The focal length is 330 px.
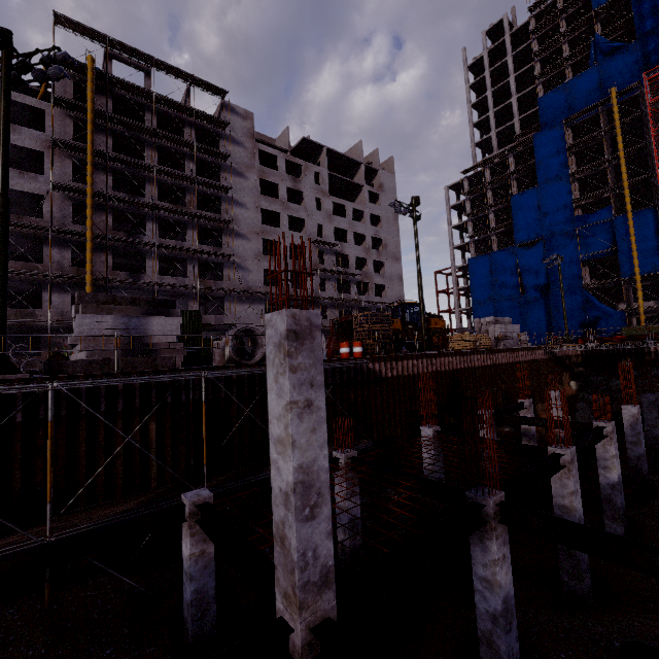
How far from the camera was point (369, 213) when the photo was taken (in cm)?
5506

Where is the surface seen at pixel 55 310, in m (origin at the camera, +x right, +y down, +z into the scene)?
(-24.01, -1.67, 28.83)

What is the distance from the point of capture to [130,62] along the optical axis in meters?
32.9

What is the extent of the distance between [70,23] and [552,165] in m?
59.4

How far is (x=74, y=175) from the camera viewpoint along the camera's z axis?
34.1 m

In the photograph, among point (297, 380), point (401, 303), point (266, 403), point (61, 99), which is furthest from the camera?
point (61, 99)

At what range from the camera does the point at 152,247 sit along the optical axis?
1331 inches

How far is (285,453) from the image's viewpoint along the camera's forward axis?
175 inches

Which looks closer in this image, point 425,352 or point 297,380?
point 297,380

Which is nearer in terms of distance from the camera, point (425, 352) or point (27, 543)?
point (27, 543)

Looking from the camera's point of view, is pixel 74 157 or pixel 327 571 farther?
pixel 74 157

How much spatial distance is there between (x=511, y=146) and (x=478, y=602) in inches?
2485

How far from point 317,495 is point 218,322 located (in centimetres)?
3549

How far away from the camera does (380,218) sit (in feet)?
187

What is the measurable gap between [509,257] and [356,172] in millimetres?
28914

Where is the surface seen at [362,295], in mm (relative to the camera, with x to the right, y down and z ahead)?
(5608, -5781, 55219)

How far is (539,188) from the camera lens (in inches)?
1945

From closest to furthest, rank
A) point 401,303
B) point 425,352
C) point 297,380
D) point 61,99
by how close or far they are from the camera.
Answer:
point 297,380 < point 425,352 < point 401,303 < point 61,99

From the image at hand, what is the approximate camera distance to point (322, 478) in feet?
15.0

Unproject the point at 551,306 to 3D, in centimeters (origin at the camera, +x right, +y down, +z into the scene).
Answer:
(3235, -338, 4803)

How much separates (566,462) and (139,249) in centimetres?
3730

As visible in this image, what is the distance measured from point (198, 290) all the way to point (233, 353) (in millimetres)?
23343

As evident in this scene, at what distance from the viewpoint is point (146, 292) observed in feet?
110
